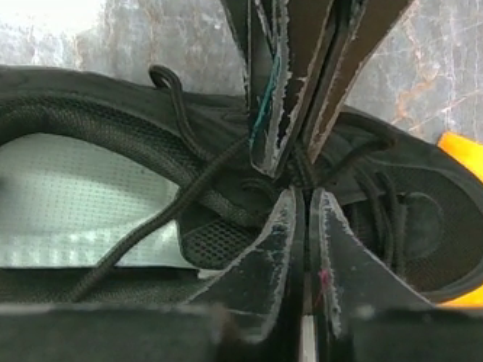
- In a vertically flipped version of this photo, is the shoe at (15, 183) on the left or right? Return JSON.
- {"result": "left"}
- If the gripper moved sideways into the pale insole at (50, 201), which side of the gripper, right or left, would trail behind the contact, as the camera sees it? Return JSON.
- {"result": "right"}
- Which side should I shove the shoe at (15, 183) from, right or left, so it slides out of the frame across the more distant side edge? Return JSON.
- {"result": "left"}
